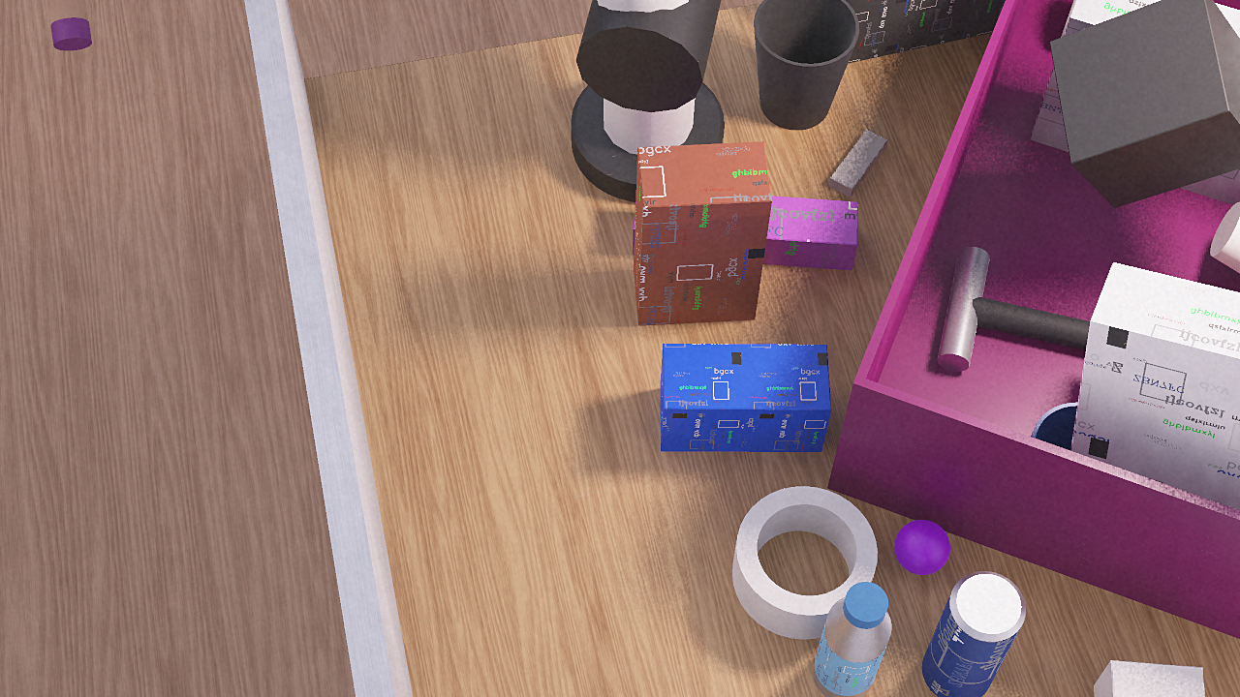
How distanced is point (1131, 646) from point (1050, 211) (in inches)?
15.93

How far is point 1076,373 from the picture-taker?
151.2 centimetres

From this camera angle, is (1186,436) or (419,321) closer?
(1186,436)

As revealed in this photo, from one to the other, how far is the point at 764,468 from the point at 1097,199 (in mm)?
404

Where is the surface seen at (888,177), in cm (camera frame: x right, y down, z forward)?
(23.9, -15.2, 161.7)

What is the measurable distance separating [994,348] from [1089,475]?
0.825 feet

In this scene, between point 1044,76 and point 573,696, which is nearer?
point 573,696

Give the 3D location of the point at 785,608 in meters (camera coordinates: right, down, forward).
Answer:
(0.123, 0.194, 1.353)

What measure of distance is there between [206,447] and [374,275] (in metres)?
0.887

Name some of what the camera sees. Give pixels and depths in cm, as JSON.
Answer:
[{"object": "block", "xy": [858, 163], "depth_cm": 160.8}, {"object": "box", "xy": [700, 231], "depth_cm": 141.9}]

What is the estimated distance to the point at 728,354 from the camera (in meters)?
1.437

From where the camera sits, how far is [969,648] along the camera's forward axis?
4.172 ft

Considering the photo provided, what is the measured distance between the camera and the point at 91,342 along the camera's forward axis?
2.439 meters

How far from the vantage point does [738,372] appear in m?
1.429

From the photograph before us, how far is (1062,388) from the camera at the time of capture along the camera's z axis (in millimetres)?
1505

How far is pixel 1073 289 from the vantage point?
5.101 ft

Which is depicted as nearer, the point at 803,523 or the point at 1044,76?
the point at 803,523

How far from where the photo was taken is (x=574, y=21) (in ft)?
8.982
